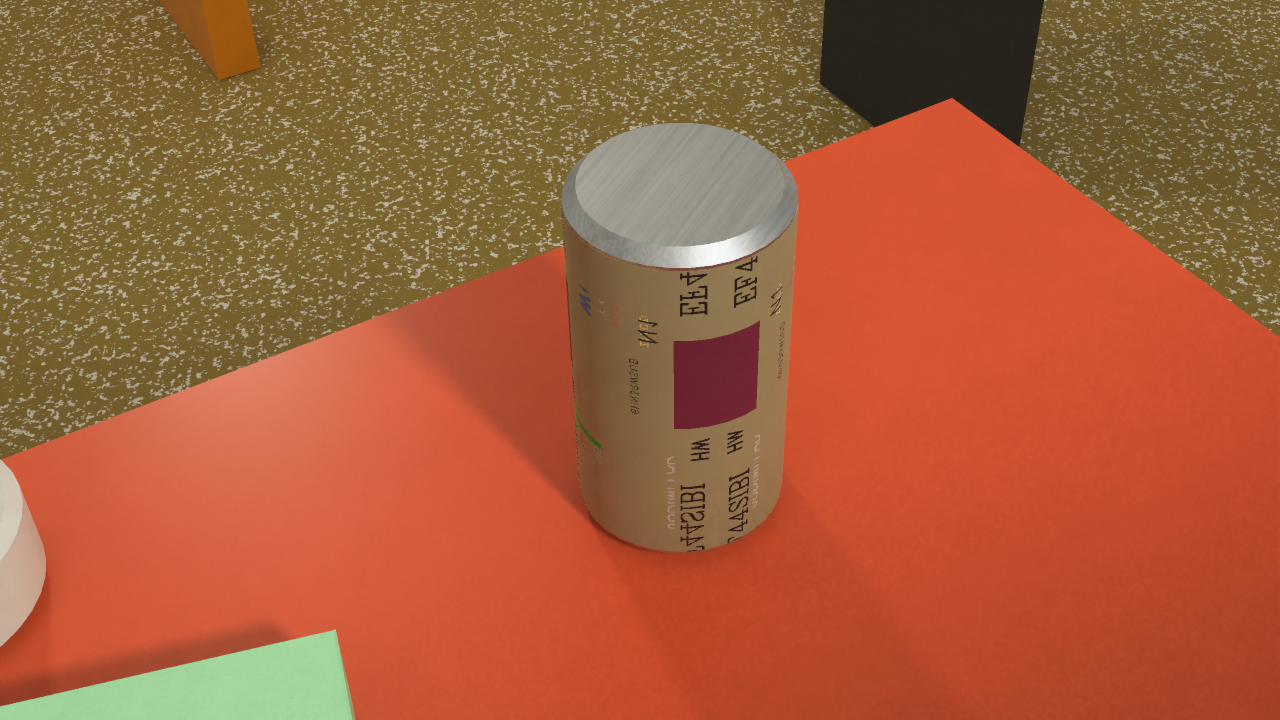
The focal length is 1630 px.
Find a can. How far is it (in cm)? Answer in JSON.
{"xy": [680, 332], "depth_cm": 44.6}
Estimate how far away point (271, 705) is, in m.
0.428
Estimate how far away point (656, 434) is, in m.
0.473
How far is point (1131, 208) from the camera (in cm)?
194.1
